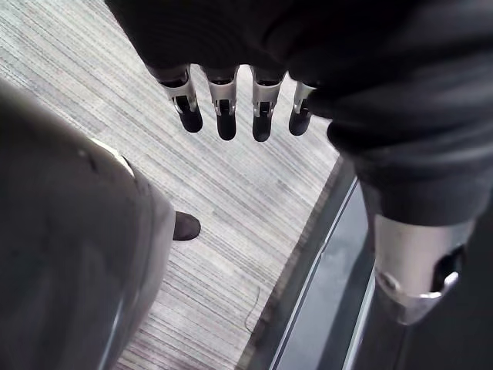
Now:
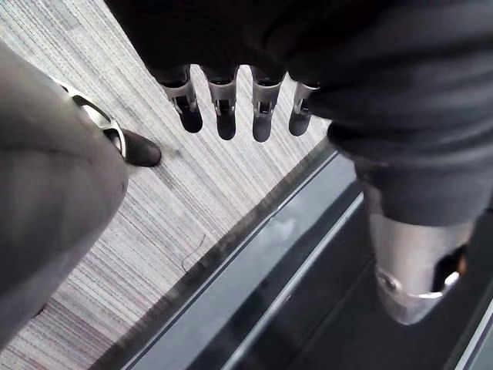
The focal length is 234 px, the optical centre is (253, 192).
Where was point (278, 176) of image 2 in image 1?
[308, 209]
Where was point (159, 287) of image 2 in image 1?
[229, 357]
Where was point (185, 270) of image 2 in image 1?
[250, 331]
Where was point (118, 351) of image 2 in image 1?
out of view
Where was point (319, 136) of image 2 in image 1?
[330, 160]
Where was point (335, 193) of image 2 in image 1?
hidden
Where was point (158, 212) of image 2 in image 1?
[210, 277]
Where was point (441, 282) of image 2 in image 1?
on the gripper
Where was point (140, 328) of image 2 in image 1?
out of view
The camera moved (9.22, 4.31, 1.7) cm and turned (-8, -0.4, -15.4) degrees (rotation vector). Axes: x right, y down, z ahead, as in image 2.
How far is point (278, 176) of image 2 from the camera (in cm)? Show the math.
Match in image 1: (308, 209)
Lens distortion: small
Corrected for the turn = (308, 209) rotated by (8, 0.4, 15.4) degrees = (307, 191)
Disparity in x = 307 - 278 = 29 px
Pixels from centre = 307 - 253 = 54 px
Depth = (focal length * move right - pixels from centre * move ahead) / disparity = (234 * 9.22 - 54 * 1.7) / 29 = (2157.48 - 91.8) / 29 = 2065.68 / 29 = 71.2 cm
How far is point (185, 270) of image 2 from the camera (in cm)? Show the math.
Match in image 1: (250, 331)
Lens distortion: small
Corrected for the turn = (250, 331) rotated by (8, 0.4, 15.4) degrees = (222, 285)
Disparity in x = 222 - 185 = 37 px
Pixels from centre = 222 - 253 = -31 px
Depth = (focal length * move right - pixels from centre * move ahead) / disparity = (234 * 9.22 - (-31) * 1.7) / 37 = (2157.48 - (-52.7)) / 37 = 2210.18 / 37 = 59.7 cm
